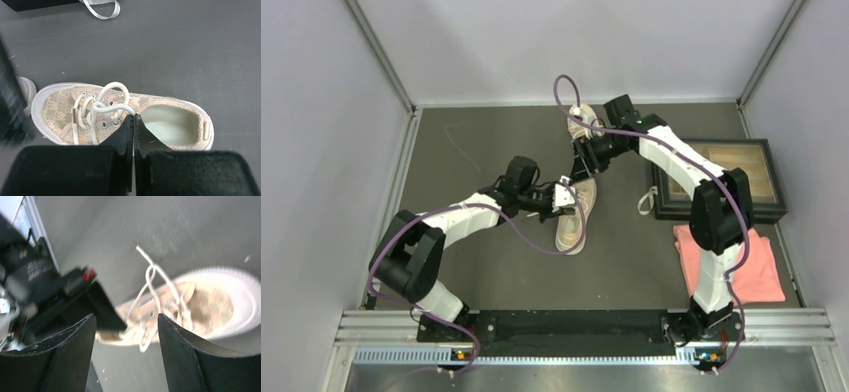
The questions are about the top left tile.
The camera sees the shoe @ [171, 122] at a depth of 18.8 cm.
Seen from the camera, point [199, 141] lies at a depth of 13.4 cm.
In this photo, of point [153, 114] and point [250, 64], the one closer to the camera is point [153, 114].
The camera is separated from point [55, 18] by 31.3 cm.
